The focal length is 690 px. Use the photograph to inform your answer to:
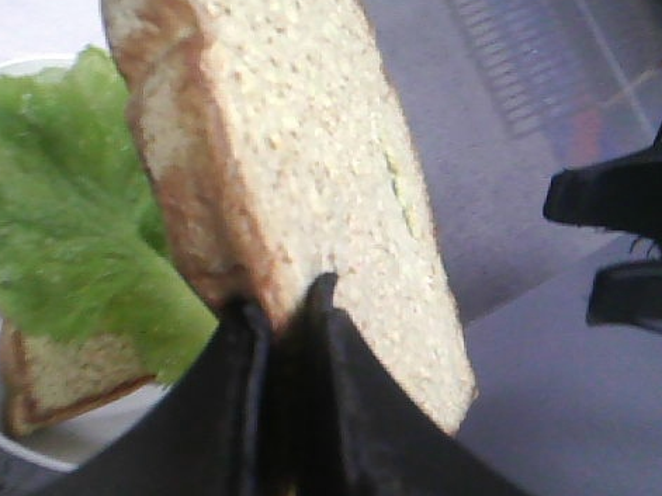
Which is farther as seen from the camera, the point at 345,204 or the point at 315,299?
the point at 345,204

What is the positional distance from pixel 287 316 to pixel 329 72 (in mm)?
57

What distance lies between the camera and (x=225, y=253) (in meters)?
0.112

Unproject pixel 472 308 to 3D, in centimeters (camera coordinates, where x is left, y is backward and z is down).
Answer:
(-10.1, -50.3, 4.3)

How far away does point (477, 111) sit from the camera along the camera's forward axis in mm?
623

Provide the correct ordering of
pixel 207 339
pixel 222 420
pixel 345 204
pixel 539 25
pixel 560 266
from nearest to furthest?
pixel 222 420, pixel 345 204, pixel 207 339, pixel 560 266, pixel 539 25

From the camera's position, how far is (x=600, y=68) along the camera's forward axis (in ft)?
2.957

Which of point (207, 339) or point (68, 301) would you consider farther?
point (207, 339)

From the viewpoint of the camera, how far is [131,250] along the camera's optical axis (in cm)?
27.3

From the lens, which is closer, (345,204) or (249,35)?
(249,35)

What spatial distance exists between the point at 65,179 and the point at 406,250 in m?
0.163

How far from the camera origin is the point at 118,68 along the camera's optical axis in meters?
0.115

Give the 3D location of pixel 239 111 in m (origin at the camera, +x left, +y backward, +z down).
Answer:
(0.015, -0.112, -0.022)

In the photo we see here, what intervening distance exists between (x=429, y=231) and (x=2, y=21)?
9.48 inches

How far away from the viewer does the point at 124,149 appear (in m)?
0.285

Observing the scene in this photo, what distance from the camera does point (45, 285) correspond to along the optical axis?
258 millimetres

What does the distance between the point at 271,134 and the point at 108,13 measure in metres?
0.034

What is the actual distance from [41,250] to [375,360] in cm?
19.8

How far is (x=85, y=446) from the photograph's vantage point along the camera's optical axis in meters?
0.262

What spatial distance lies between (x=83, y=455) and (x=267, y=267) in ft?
0.595

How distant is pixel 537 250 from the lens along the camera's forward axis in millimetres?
599

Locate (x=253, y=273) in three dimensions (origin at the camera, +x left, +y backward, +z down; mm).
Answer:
(13, -112, 4)

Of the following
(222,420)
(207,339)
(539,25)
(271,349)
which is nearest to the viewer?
(222,420)
